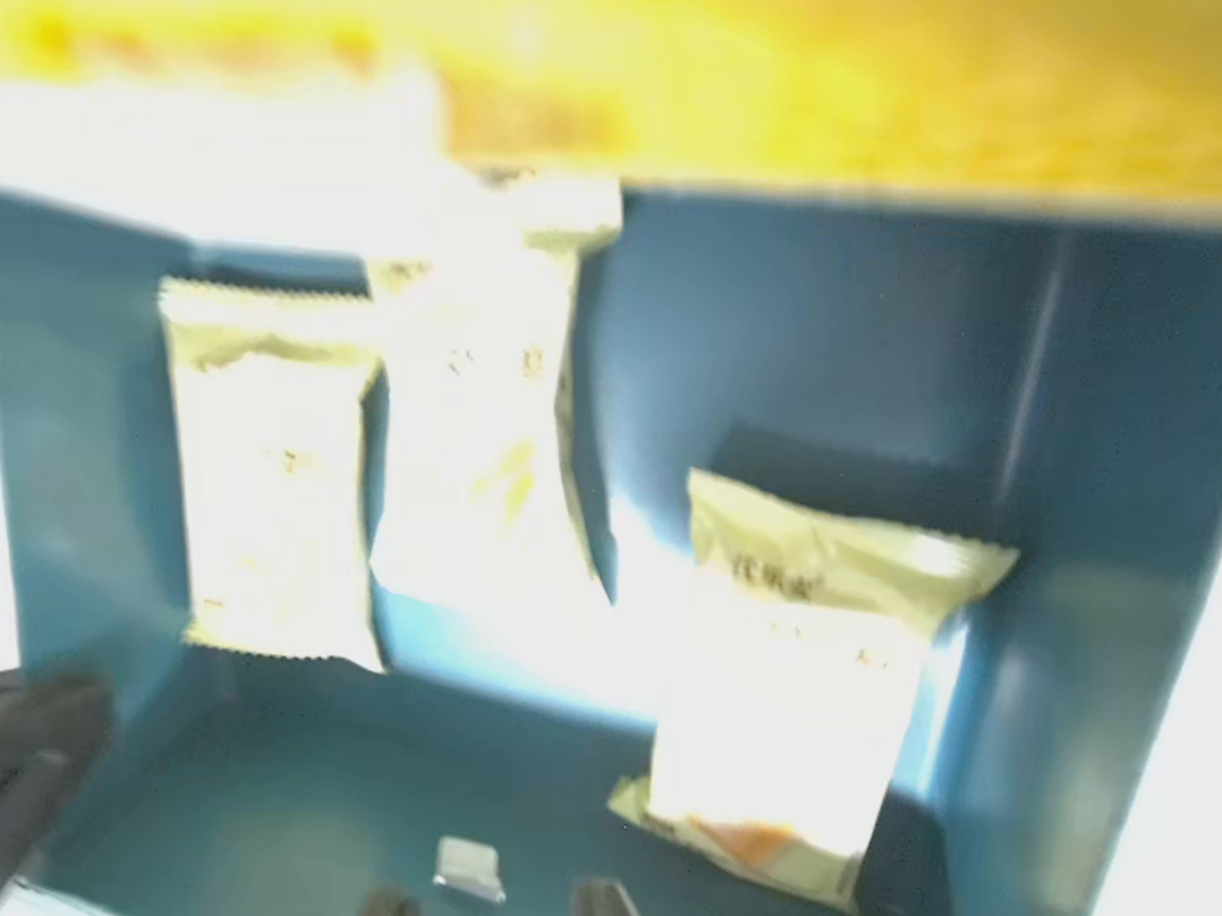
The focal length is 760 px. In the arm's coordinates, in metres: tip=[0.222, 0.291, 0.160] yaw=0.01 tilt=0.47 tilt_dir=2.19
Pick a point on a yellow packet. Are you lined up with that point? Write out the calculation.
Yellow packet: at (825, 599)
Spot straight below the gripper: (638, 619)
Gap right in the image: about 0.042 m
Gap up in the image: about 0.015 m
Image right, in the arm's axes = (cos(yaw), sin(yaw)) = (cos(0.01), sin(0.01)) = (1.000, 0.010)
Image up, in the arm's axes = (-sin(yaw), cos(yaw)) = (-0.010, 1.000)
Move = gap right * image right + gap up * image up = 0.042 * (1.000, 0.010) + 0.015 * (-0.010, 1.000) = (0.042, 0.015) m
New position = tip + move = (0.222, 0.291) + (0.042, 0.015) = (0.264, 0.306) m
Length of the move = sqrt(0.042^2 + 0.015^2) = 0.045 m
Lined up (within 0.02 m)? 0.045 >= 0.02, so no
